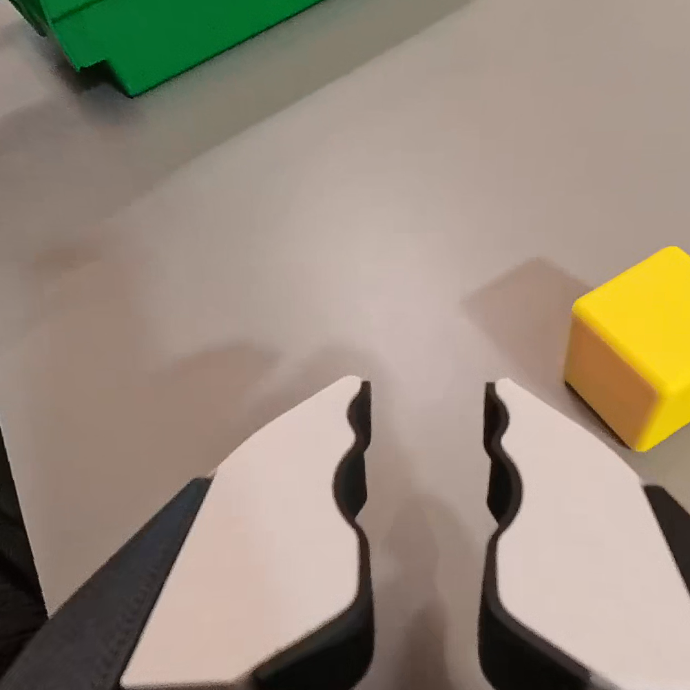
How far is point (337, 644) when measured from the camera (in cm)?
6.7

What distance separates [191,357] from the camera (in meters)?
0.24

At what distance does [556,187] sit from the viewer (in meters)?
0.25

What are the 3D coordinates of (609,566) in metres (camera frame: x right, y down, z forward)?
(0.038, 0.032, 0.071)

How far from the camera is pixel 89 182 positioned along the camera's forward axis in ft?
1.11

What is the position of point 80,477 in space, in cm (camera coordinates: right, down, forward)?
(-9.6, 5.2, 22.1)

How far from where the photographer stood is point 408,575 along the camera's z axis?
16.6 centimetres

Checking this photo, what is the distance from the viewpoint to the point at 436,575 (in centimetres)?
16.4

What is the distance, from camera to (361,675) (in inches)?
2.86

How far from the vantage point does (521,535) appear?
0.256 ft

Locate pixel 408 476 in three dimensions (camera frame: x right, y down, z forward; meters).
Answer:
(0.023, 0.047, 0.187)

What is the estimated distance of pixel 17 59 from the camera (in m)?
0.45
